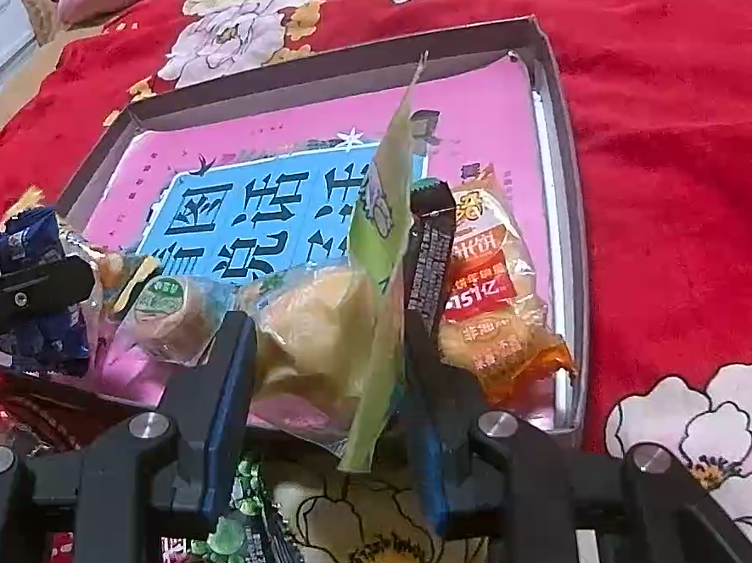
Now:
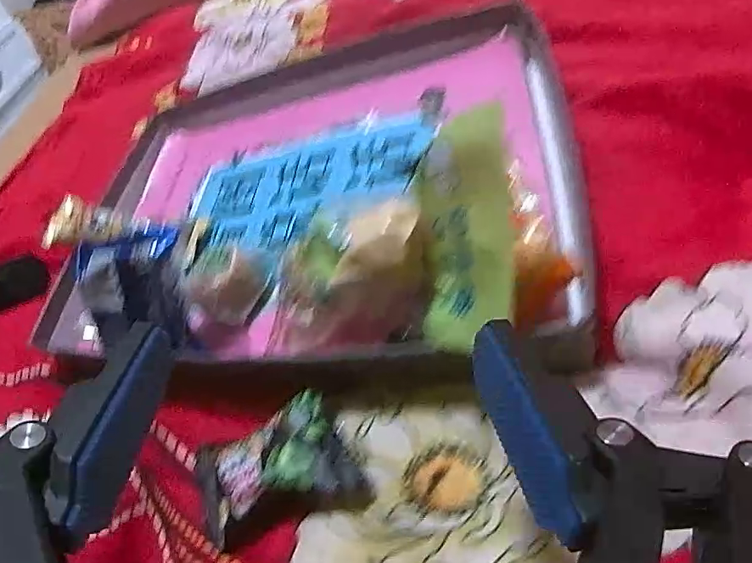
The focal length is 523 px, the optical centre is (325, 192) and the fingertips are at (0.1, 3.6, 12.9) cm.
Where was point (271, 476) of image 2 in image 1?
[200, 548]
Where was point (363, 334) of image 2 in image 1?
[317, 396]
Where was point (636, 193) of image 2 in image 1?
[642, 260]
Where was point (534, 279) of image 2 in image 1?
[520, 355]
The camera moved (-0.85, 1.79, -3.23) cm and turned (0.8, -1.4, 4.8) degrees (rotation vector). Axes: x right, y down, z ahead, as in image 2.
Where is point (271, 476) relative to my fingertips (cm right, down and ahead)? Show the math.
Match in image 1: (200, 548)
Lens distortion: too large to triangulate
Depth by eye ≈ 16.8 cm
Right of the camera ≈ -1.9 cm
Down from the camera ≈ 10.3 cm
Offset = (right, down, depth) − fingertips = (-1.9, 10.3, 16.8) − (0.1, 3.6, 12.9) = (-2.0, 6.7, 3.9) cm
Would the fingertips close on that exact spot? no
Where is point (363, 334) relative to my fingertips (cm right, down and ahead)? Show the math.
Match in image 1: (317, 396)
Lens distortion: too large to triangulate
Depth by eye ≈ 20.3 cm
Right of the camera ≈ 1.5 cm
Down from the camera ≈ 5.7 cm
Offset = (right, down, depth) − fingertips = (1.5, 5.7, 20.3) − (0.1, 3.6, 12.9) = (1.4, 2.1, 7.4) cm
Would the fingertips close on that exact spot? no
